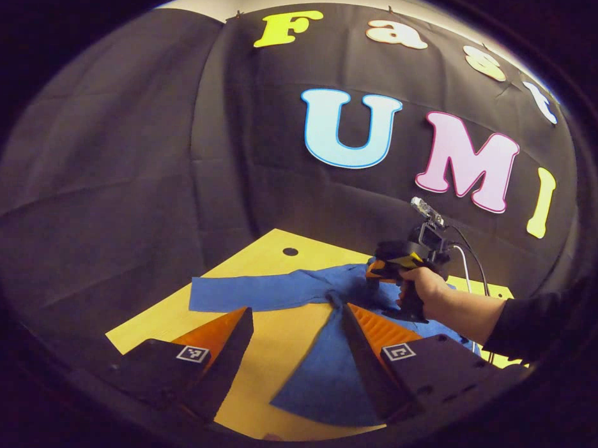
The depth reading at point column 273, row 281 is 483mm.
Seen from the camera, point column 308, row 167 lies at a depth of 678mm.
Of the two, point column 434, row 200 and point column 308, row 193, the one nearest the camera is point column 434, row 200.
